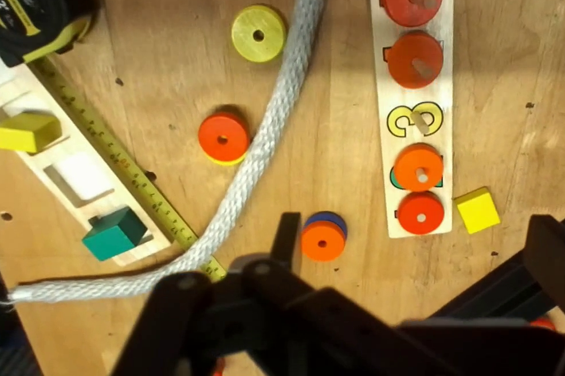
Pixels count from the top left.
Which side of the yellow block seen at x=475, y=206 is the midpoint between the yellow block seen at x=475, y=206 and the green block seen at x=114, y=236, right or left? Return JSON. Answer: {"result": "left"}
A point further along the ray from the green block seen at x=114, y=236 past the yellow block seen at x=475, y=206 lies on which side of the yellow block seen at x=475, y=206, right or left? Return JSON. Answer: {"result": "right"}
